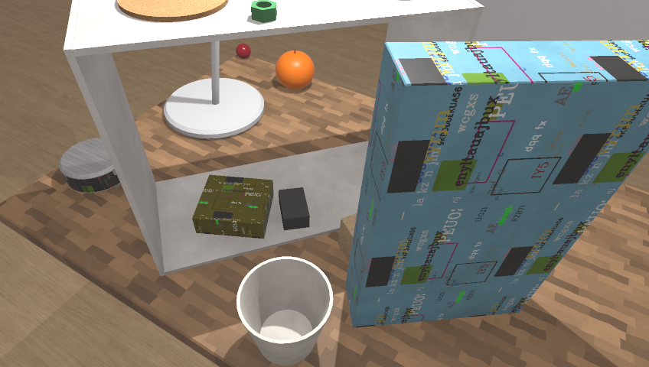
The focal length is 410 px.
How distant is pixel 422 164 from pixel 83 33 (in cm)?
25.9

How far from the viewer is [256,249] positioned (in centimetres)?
49.9

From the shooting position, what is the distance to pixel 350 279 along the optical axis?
0.43 meters

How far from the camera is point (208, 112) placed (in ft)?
2.21

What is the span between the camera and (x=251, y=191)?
1.722ft

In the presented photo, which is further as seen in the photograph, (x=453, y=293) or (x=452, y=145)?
(x=453, y=293)

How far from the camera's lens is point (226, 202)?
50.9cm

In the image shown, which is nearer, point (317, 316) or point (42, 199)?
point (317, 316)

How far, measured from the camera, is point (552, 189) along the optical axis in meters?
0.31

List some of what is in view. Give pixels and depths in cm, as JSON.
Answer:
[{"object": "can", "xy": [88, 167], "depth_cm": 54.2}, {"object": "cup", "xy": [285, 307], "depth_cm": 44.2}, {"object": "box", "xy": [488, 170], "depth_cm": 28.5}, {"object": "nut", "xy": [264, 11], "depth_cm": 31.4}]

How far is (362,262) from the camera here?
14.54 inches

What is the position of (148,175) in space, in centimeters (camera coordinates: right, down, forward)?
(-22.4, -1.0, 51.6)

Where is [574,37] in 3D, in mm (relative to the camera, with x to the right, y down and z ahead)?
(1462, -853, 2371)

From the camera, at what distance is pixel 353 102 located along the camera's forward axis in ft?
2.45

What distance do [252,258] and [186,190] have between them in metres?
0.15

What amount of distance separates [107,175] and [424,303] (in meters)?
0.44

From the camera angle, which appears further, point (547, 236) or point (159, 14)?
point (547, 236)

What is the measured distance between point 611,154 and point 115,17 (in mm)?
383
